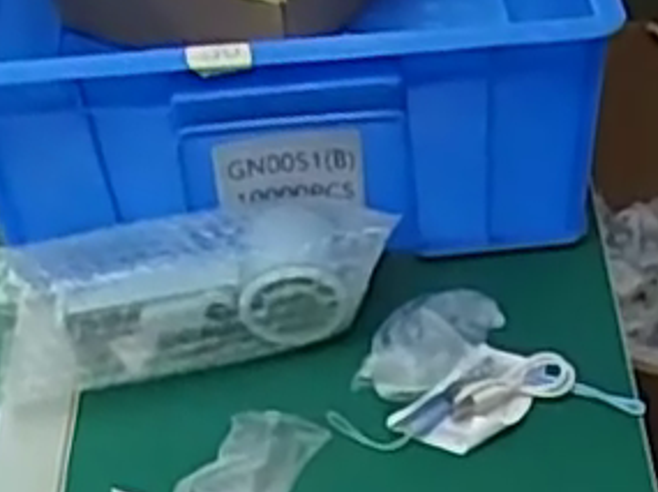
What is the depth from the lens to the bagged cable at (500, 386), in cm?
70.5
